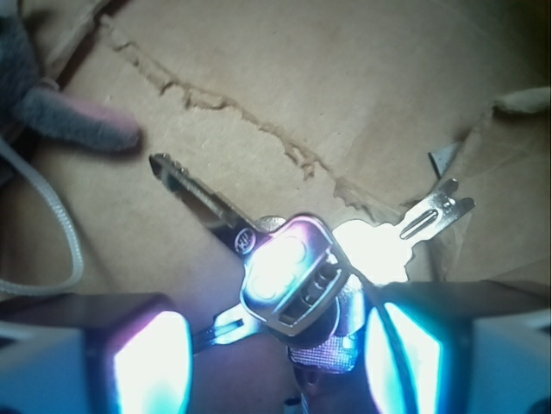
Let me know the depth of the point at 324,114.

Roughly 7.6 centimeters

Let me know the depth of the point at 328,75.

Roughly 7.6 centimeters

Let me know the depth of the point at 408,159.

Roughly 7.6 centimeters

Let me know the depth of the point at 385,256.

Roughly 7.1 centimeters

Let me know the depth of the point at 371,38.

Roughly 7.7 centimeters

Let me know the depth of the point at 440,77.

Roughly 7.7 centimeters

